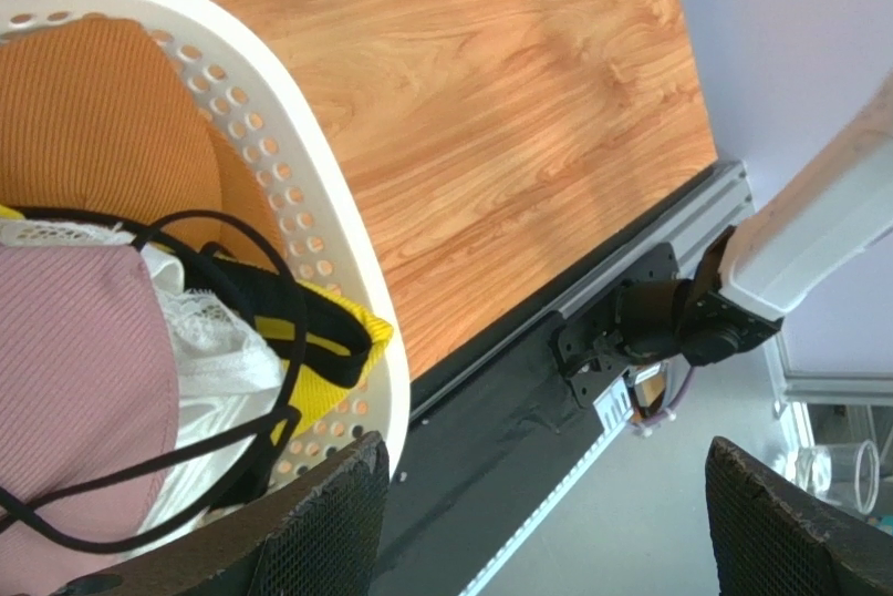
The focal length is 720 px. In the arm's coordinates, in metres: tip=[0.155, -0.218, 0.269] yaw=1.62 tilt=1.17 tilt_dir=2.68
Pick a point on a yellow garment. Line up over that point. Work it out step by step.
Yellow garment: at (329, 340)
Where the gripper would land: (235, 424)
Offset right in the picture ≈ 0.057 m
Offset up in the picture ≈ 0.033 m
Picture right, in the arm's axes = (cos(yaw), sin(yaw)) = (cos(1.62), sin(1.62)) = (-0.049, 0.999)
Picture up, in the arm's axes = (-sin(yaw), cos(yaw)) = (-0.999, -0.049)
Move = offset right * picture right + offset up * picture up = 0.057 * (-0.049, 0.999) + 0.033 * (-0.999, -0.049) = (-0.036, 0.055) m
Target = tip + move = (0.155, -0.218) + (-0.036, 0.055) = (0.119, -0.163) m
Length of the move = sqrt((-0.036)^2 + 0.055^2) = 0.066 m
Lined up before the move (within 0.02 m)? 0.066 >= 0.02, so no
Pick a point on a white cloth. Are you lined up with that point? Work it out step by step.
White cloth: at (221, 365)
Where the gripper would land: (235, 424)
Offset right in the picture ≈ 0.010 m
Offset up in the picture ≈ 0.021 m
Picture right, in the arm's axes = (cos(yaw), sin(yaw)) = (cos(1.62), sin(1.62)) = (-0.049, 0.999)
Picture up, in the arm's axes = (-sin(yaw), cos(yaw)) = (-0.999, -0.049)
Move = offset right * picture right + offset up * picture up = 0.010 * (-0.049, 0.999) + 0.021 * (-0.999, -0.049) = (-0.021, 0.009) m
Target = tip + move = (0.155, -0.218) + (-0.021, 0.009) = (0.134, -0.209) m
Length of the move = sqrt((-0.021)^2 + 0.009^2) = 0.023 m
Lined up (within 0.02 m)? 0.023 >= 0.02, so no
